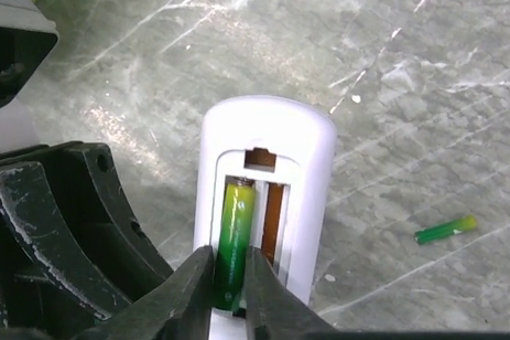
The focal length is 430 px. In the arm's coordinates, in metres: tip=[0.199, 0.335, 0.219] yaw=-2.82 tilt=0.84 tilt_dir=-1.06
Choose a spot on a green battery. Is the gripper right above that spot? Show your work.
Green battery: pixel (239, 201)
Going straight down, the gripper lands at: (228, 255)
Gap right in the picture ≈ 0.005 m
Gap up in the picture ≈ 0.018 m
Picture right, in the arm's axes = (cos(yaw), sin(yaw)) = (cos(-2.82), sin(-2.82)) = (-0.949, -0.316)
Picture up, in the arm's axes = (-sin(yaw), cos(yaw)) = (0.316, -0.949)
Move = gap right × picture right + gap up × picture up = 0.005 × (-0.949, -0.316) + 0.018 × (0.316, -0.949) = (0.001, -0.019) m
Target = tip + move = (0.199, 0.335) + (0.001, -0.019) = (0.200, 0.316) m
Distance to move = √(0.001² + (-0.019)²) = 0.019 m
Lined up (within 0.02 m)? 0.019 < 0.02, so yes
